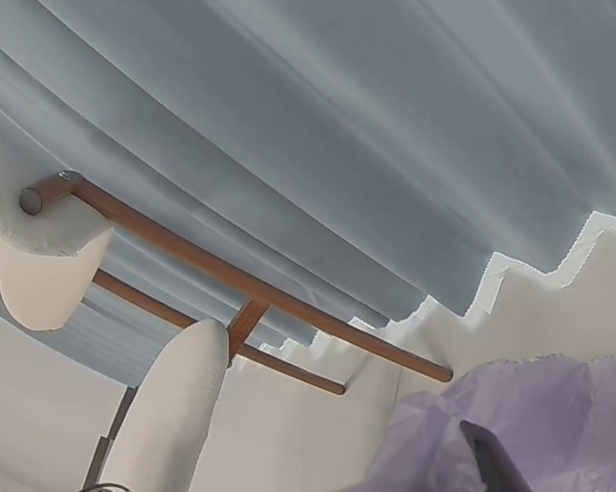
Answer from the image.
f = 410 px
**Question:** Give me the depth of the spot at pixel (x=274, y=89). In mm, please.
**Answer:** 569

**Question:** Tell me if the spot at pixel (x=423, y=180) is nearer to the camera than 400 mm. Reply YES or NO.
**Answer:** NO

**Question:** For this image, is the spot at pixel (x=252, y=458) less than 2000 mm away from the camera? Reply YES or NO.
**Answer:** YES

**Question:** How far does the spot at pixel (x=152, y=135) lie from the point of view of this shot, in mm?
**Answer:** 673

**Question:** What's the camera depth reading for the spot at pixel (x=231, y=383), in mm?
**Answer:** 1622

